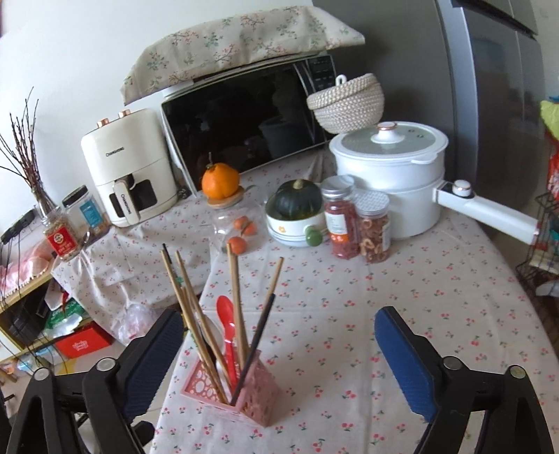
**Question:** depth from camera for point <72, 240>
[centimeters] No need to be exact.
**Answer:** Roughly 57 centimeters from the viewpoint.

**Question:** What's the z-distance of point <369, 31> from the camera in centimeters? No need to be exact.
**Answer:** Roughly 57 centimeters from the viewpoint.

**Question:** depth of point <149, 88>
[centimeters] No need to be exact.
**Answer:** About 42 centimeters.

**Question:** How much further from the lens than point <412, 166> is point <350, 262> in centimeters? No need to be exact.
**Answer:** About 10 centimeters.

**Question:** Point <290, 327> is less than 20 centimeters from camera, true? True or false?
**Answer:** false

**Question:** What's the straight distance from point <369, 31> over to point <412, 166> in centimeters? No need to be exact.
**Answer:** I'd say 55 centimeters.

